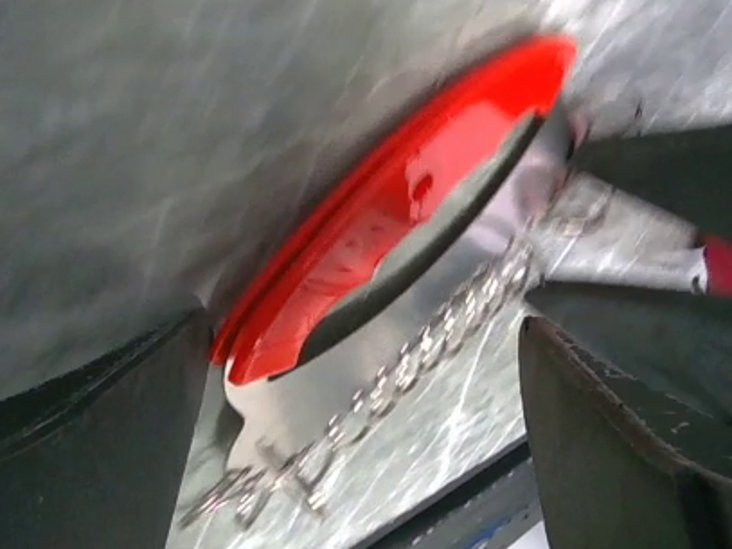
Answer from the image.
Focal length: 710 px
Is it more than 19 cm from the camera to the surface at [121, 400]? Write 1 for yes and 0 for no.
0
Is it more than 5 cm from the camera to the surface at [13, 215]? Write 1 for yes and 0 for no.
1
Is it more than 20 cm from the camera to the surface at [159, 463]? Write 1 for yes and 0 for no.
0
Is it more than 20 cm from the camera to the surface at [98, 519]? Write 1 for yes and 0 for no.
0
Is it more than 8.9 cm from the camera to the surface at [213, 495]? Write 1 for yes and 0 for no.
1
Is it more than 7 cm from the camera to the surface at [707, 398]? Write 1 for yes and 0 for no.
1
